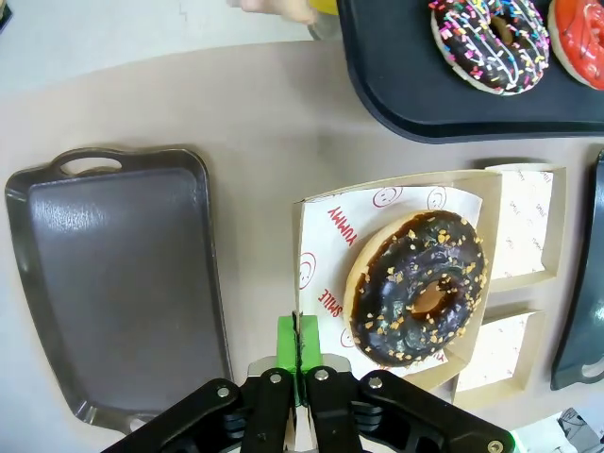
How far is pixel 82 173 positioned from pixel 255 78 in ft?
0.720

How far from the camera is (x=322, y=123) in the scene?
0.333 metres

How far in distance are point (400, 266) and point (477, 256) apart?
5.0 cm

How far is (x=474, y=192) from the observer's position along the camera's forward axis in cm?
16.7

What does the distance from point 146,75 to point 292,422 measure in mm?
357

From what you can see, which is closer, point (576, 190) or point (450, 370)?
point (450, 370)

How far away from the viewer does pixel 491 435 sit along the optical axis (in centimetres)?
7.0

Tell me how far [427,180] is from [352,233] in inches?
1.87

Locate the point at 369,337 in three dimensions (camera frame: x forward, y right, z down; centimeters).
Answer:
(15.4, 3.2, 5.0)

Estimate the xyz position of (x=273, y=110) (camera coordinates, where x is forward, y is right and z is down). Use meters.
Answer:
(0.328, -0.028, -0.120)

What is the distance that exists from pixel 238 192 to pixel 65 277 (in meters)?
0.259

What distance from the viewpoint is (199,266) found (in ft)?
1.188

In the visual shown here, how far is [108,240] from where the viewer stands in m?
0.354

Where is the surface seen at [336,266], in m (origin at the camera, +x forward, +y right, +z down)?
(0.150, 0.016, 0.016)

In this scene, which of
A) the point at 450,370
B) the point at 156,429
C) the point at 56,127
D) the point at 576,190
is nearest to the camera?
the point at 156,429

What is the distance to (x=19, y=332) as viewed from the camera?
38.9 cm

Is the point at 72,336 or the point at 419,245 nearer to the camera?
the point at 419,245

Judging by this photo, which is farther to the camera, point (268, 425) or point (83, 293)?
point (83, 293)

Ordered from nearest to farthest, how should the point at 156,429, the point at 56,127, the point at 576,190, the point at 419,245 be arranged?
the point at 156,429 < the point at 419,245 < the point at 56,127 < the point at 576,190

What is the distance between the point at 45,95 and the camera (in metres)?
0.311

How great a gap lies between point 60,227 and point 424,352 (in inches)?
16.17

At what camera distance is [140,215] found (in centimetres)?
34.8

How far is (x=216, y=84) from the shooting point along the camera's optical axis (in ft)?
1.050
